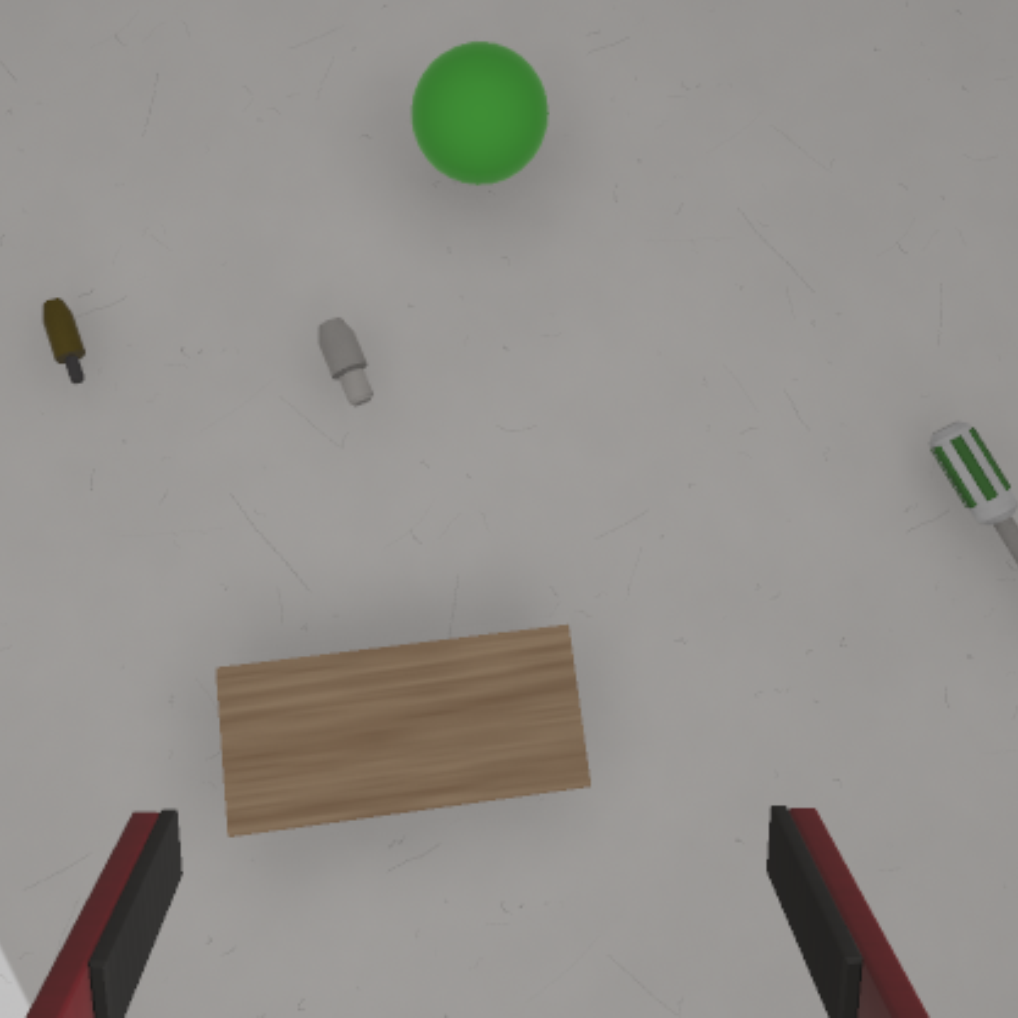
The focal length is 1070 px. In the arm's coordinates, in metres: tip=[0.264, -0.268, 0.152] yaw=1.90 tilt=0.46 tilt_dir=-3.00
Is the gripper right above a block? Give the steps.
Block: at (399, 728)
Spot straight below the gripper: (414, 736)
Gap right in the picture ~ -0.006 m
Gap up in the picture ~ 0.002 m
Picture right, in the arm's axes = (cos(yaw), sin(yaw)) = (cos(1.90), sin(1.90)) = (-0.323, 0.946)
Picture up, in the arm's axes = (-sin(yaw), cos(yaw)) = (-0.946, -0.323)
Move = gap right * picture right + gap up * picture up = -0.006 * (-0.323, 0.946) + 0.002 * (-0.946, -0.323) = (0.000, -0.006) m
Goal = tip + move = (0.264, -0.268) + (0.000, -0.006) = (0.264, -0.274) m
Distance to move = sqrt(0.000**2 + (-0.006)**2) = 0.006 m
Lined up (within 0.02 m)? 0.006 < 0.02, so yes
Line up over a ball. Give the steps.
Ball: at (479, 113)
Spot straight below the gripper: (414, 736)
Gap right in the picture ~ 0.025 m
Gap up in the picture ~ 0.233 m
Picture right, in the arm's axes = (cos(yaw), sin(yaw)) = (cos(1.90), sin(1.90)) = (-0.323, 0.946)
Picture up, in the arm's axes = (-sin(yaw), cos(yaw)) = (-0.946, -0.323)
Move = gap right * picture right + gap up * picture up = 0.025 * (-0.323, 0.946) + 0.233 * (-0.946, -0.323) = (-0.228, -0.052) m
Goal = tip + move = (0.264, -0.268) + (-0.228, -0.052) = (0.036, -0.320) m
Distance to move = sqrt((-0.228)**2 + (-0.052)**2) = 0.234 m
Already lined up (within 0.02 m)? 0.234 >= 0.02, so no
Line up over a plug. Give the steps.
Plug: at (345, 360)
Spot straight below the gripper: (414, 736)
Gap right in the picture ~ -0.027 m
Gap up in the picture ~ 0.143 m
Picture right, in the arm's axes = (cos(yaw), sin(yaw)) = (cos(1.90), sin(1.90)) = (-0.323, 0.946)
Picture up, in the arm's axes = (-sin(yaw), cos(yaw)) = (-0.946, -0.323)
Move = gap right * picture right + gap up * picture up = -0.027 * (-0.323, 0.946) + 0.143 * (-0.946, -0.323) = (-0.127, -0.072) m
Goal = tip + move = (0.264, -0.268) + (-0.127, -0.072) = (0.137, -0.340) m
Distance to move = sqrt((-0.127)**2 + (-0.072)**2) = 0.146 m
Already lined up (within 0.02 m)? 0.146 >= 0.02, so no
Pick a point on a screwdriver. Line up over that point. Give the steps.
Screwdriver: at (999, 511)
Spot straight below the gripper: (414, 736)
Gap right in the picture ~ 0.240 m
Gap up in the picture ~ 0.083 m
Picture right, in the arm's axes = (cos(yaw), sin(yaw)) = (cos(1.90), sin(1.90)) = (-0.323, 0.946)
Picture up, in the arm's axes = (-sin(yaw), cos(yaw)) = (-0.946, -0.323)
Move = gap right * picture right + gap up * picture up = 0.240 * (-0.323, 0.946) + 0.083 * (-0.946, -0.323) = (-0.156, 0.200) m
Goal = tip + move = (0.264, -0.268) + (-0.156, 0.200) = (0.108, -0.068) m
Distance to move = sqrt((-0.156)**2 + 0.200**2) = 0.254 m
Already lined up (within 0.02 m)? 0.254 >= 0.02, so no
